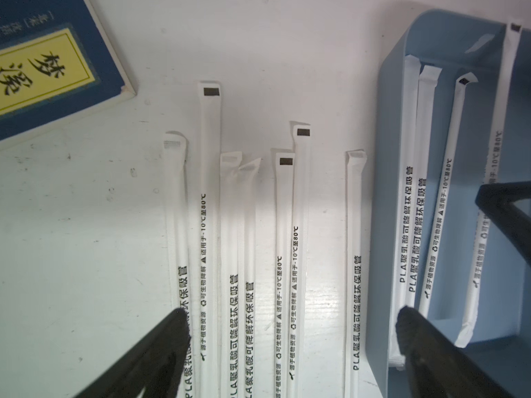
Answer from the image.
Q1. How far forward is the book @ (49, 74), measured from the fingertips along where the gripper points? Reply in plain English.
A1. Looking down the gripper's axis, the fingertips are behind the book @ (49, 74) by 85 mm.

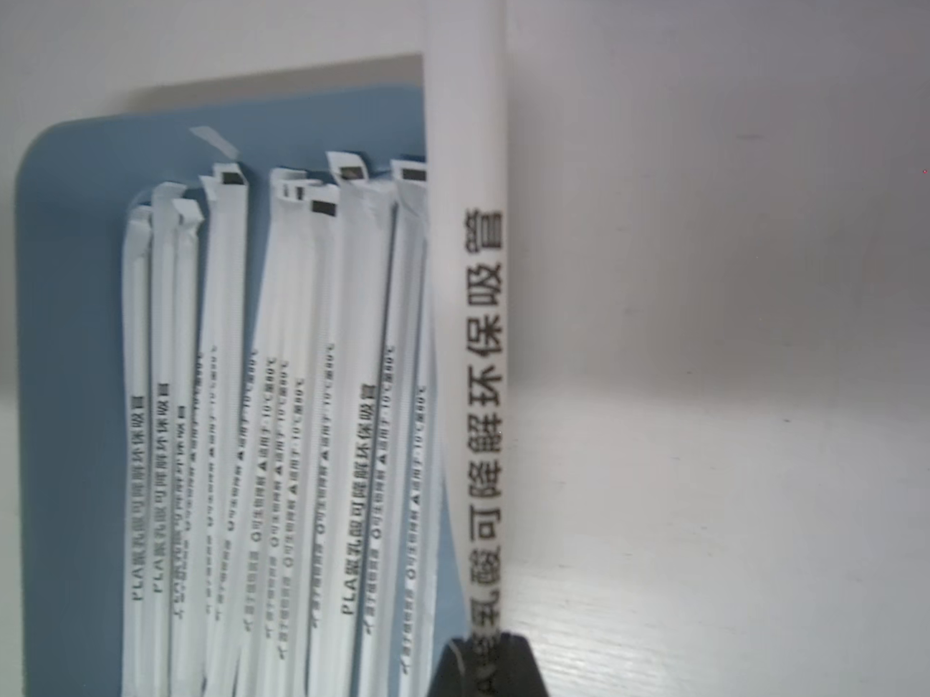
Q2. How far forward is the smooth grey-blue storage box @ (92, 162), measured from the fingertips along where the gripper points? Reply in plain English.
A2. Looking down the gripper's axis, the fingertips are behind the smooth grey-blue storage box @ (92, 162) by 157 mm.

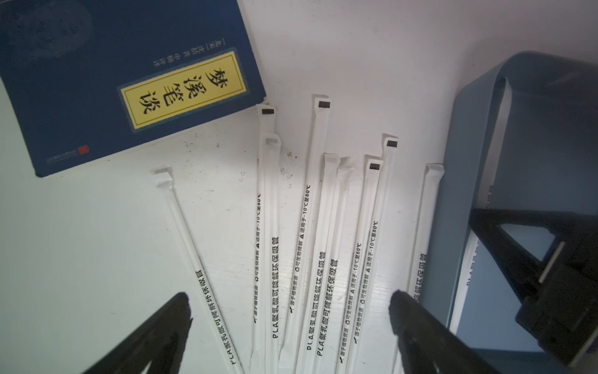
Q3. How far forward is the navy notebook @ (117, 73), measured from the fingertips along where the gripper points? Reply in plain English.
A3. Looking down the gripper's axis, the fingertips are behind the navy notebook @ (117, 73) by 116 mm.

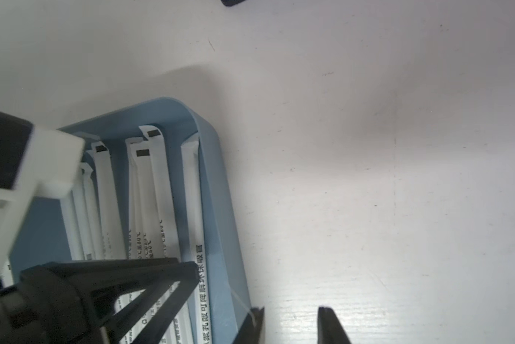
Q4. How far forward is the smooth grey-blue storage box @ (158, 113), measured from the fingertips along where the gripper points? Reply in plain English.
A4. Looking down the gripper's axis, the fingertips are behind the smooth grey-blue storage box @ (158, 113) by 137 mm.

